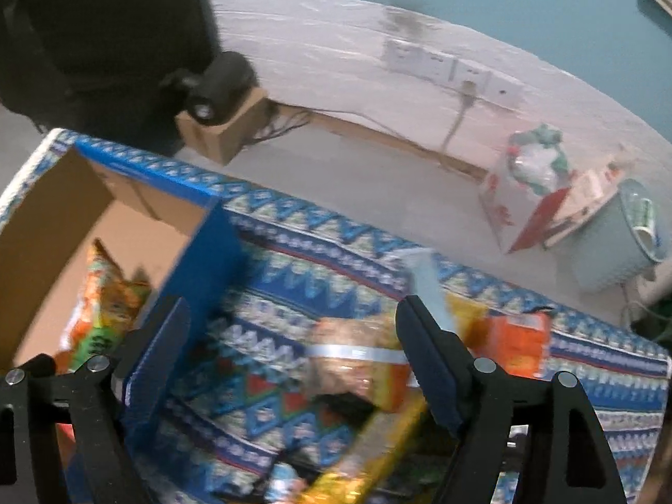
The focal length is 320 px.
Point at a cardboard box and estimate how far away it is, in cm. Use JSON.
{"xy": [219, 143], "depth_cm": 82.8}
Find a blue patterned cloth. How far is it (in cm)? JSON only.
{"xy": [236, 406], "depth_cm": 23.7}
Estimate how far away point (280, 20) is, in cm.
71.8
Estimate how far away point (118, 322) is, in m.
0.244
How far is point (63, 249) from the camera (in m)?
0.327
